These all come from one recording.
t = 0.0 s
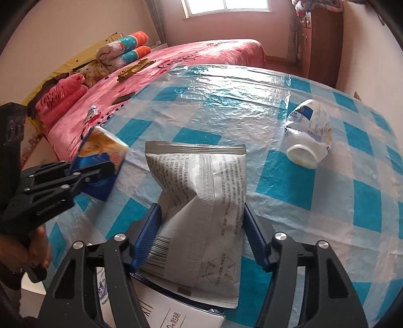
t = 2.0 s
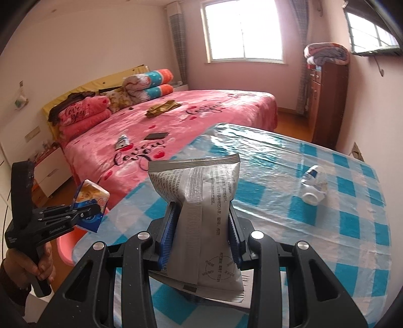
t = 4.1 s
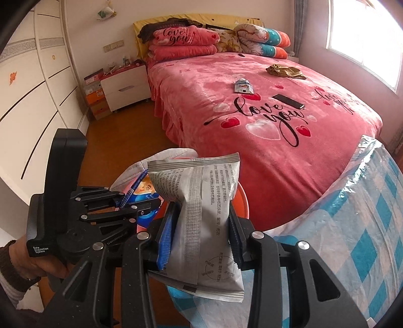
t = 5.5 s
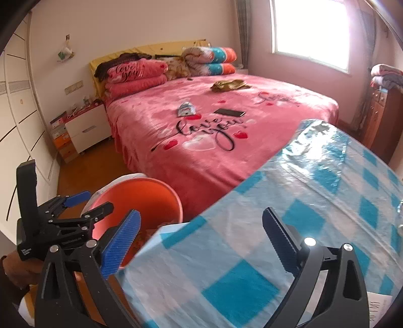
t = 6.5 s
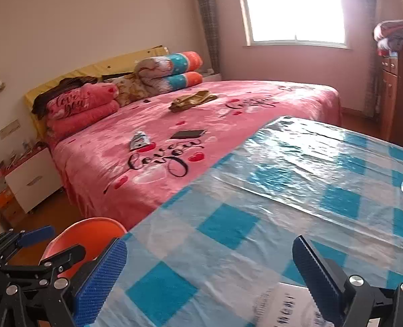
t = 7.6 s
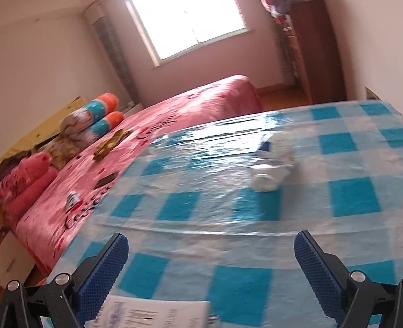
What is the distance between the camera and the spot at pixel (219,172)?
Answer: 31.5 centimetres
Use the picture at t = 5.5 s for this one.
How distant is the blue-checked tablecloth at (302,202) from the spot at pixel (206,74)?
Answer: 193.5 centimetres
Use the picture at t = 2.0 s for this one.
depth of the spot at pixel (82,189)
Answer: 19.0 centimetres
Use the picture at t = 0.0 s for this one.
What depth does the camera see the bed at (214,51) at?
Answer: 81.4 centimetres
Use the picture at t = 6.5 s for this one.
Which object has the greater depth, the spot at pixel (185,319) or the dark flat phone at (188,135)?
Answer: the dark flat phone at (188,135)
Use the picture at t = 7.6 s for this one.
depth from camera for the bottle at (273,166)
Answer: 24.2 centimetres
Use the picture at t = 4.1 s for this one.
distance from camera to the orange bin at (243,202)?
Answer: 24.2 centimetres
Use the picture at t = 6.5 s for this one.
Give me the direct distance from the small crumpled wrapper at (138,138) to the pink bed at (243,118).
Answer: 45.3 centimetres
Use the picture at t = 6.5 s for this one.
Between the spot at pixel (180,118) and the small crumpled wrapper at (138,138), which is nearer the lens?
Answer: the small crumpled wrapper at (138,138)
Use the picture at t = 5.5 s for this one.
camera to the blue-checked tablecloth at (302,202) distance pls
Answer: 17.5 centimetres
